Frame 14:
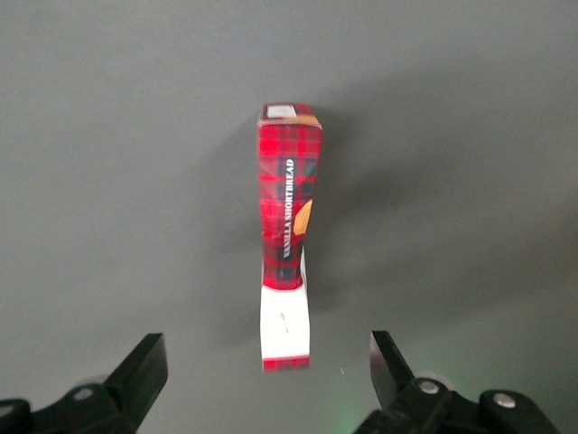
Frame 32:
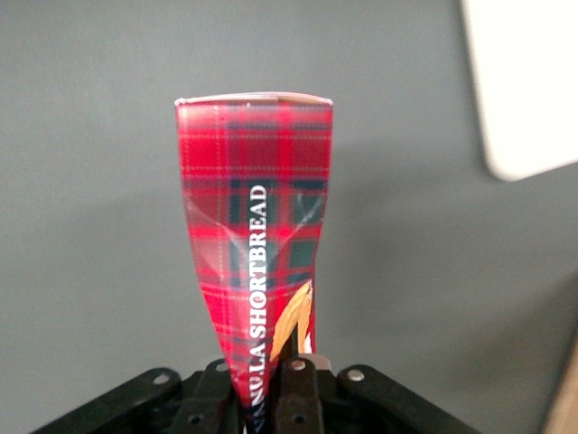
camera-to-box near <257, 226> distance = 9 cm
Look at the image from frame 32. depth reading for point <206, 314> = 42 cm
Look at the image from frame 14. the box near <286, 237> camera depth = 25 cm
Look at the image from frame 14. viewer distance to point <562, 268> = 41 cm
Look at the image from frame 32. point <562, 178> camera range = 40 cm
